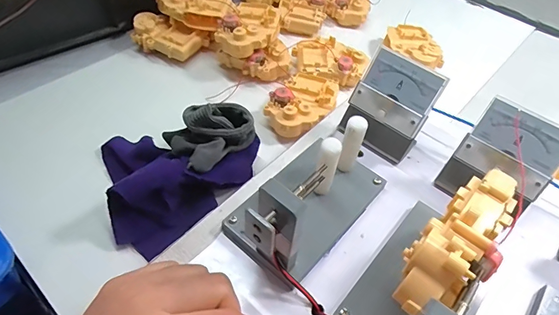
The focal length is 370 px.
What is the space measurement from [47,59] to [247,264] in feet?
1.331

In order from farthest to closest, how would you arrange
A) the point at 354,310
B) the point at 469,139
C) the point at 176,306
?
the point at 469,139, the point at 354,310, the point at 176,306

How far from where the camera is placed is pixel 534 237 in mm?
290

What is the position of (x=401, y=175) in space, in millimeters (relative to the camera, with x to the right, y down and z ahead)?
(106, 15, 322)

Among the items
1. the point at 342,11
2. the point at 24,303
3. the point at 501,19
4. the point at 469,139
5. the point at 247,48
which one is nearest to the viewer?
the point at 469,139

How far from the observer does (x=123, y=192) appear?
1.032 feet

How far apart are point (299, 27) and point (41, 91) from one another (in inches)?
14.33

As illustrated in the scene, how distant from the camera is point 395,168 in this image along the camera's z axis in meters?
0.326

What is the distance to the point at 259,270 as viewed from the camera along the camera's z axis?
10.34 inches

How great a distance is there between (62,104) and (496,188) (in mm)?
522

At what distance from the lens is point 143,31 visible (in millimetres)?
491

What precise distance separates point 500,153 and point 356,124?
0.111m

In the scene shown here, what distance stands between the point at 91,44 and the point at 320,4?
1.115 feet

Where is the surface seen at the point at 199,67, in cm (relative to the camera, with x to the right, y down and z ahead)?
(-11.1, -12.5, 51.7)

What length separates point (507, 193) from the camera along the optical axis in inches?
8.46

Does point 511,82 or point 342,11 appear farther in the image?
point 342,11

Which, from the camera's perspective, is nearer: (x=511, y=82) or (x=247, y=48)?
(x=247, y=48)

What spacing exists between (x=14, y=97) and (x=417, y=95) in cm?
44.4

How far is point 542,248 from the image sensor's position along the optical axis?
285mm

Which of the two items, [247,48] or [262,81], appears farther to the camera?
[262,81]

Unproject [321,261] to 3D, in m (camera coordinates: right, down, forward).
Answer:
(0.030, 0.073, 0.263)

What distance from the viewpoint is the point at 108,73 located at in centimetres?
51.8

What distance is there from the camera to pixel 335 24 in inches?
23.65
